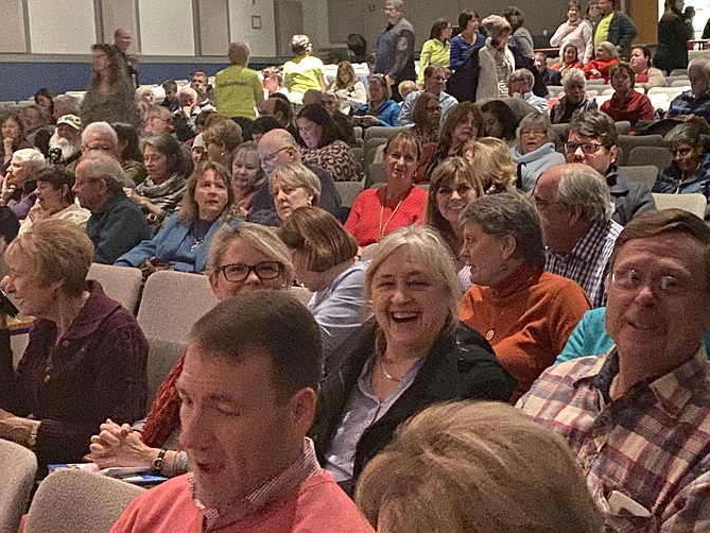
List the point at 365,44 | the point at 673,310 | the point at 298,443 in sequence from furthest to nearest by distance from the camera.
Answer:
the point at 365,44, the point at 673,310, the point at 298,443

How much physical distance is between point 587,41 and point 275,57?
8347 mm

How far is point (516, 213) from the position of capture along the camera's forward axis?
10.1 feet

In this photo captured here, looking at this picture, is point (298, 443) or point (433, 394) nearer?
point (298, 443)

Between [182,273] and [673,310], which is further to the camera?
[182,273]

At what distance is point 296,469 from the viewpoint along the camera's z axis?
161 centimetres

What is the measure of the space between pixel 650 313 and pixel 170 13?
16549 millimetres

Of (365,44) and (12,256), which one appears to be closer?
(12,256)

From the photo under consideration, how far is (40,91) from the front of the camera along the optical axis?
11498mm

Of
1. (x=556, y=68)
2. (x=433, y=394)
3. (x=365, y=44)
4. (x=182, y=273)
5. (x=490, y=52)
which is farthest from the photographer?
(x=365, y=44)

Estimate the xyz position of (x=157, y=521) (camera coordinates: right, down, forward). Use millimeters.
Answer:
(-304, 393, 1700)

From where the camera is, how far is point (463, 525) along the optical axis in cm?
97

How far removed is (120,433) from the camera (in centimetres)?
273

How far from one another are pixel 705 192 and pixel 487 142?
5.21ft

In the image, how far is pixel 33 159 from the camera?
675 centimetres

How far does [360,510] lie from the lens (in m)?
1.11

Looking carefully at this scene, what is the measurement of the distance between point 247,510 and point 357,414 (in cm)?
95

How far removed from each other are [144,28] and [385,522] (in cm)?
1693

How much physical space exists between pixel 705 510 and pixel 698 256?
47 cm

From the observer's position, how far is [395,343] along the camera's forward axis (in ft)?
8.29

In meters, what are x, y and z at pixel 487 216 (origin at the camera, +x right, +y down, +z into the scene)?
(0.37, -0.14, 3.07)

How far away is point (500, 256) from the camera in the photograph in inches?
118

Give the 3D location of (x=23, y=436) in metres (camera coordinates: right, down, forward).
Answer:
(-0.91, 0.47, 3.03)
